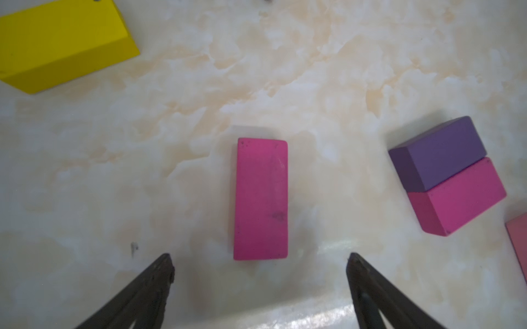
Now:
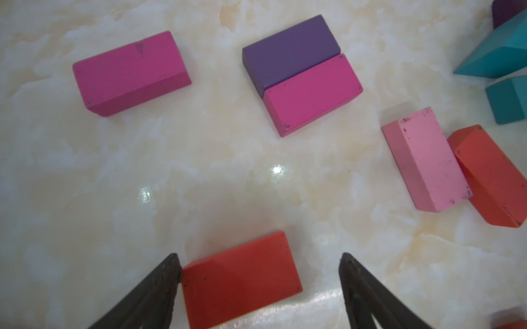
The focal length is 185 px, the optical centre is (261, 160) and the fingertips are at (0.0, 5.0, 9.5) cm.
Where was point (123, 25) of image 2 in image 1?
[278, 102]
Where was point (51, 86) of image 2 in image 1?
[208, 166]
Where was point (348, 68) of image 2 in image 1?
[494, 173]
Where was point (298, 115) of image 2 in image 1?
[457, 220]
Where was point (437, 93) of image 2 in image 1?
out of view
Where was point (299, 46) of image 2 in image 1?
[453, 148]
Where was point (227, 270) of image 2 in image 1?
out of view
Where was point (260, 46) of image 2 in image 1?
[421, 146]
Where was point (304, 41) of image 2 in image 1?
[456, 143]
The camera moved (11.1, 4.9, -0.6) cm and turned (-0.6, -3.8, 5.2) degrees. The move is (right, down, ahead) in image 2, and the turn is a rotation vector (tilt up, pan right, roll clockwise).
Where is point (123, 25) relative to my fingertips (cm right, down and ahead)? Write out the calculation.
Match in image 1: (278, 102)
Lens distortion: small
Without the rotation = (278, 102) rotated by (0.6, 3.8, -5.2) degrees = (285, 98)
Shift in x = 285 - 123 = 162 px
Pixels from centre = 285 - 261 = 24 px
Depth = (focal length * move right - pixels from centre * move ahead) / shift = (185 * 11.1 - 24 * (-0.6)) / 162 = (2053.5 - (-14.4)) / 162 = 2067.9 / 162 = 12.8 cm
Right of the camera ≈ -9.5 cm
Down from the camera ≈ -8.8 cm
From the fingertips = (right, down, depth) - fingertips = (-9.5, -8.8, 12.8) - (0.0, 5.0, 9.5) = (-9.5, -13.8, 3.3) cm
If I closed now, would that point be between the fingertips? no
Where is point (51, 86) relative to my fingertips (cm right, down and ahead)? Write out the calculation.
Match in image 1: (208, 166)
Lens distortion: small
Without the rotation = (208, 166) rotated by (0.6, 3.8, -5.2) degrees = (222, 168)
Shift in x = 222 - 51 = 171 px
Pixels from centre = 222 - 261 = -39 px
Depth = (focal length * move right - pixels from centre * move ahead) / shift = (185 * 11.1 - (-39) * (-0.6)) / 171 = (2053.5 - 23.4) / 171 = 2030.1 / 171 = 11.9 cm
Right of the camera ≈ -13.5 cm
Down from the camera ≈ -4.5 cm
From the fingertips = (right, down, depth) - fingertips = (-13.5, -4.5, 11.9) - (0.0, 5.0, 9.5) = (-13.5, -9.5, 2.4) cm
If I closed now, would that point be between the fingertips? no
